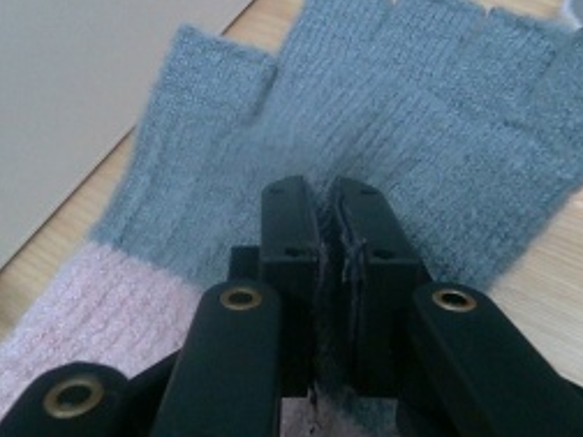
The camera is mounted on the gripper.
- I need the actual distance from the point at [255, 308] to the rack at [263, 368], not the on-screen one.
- There isn't a rack in this view.
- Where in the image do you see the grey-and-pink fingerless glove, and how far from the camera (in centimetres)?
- [380, 119], 11.1 centimeters
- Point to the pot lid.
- I don't see a pot lid.
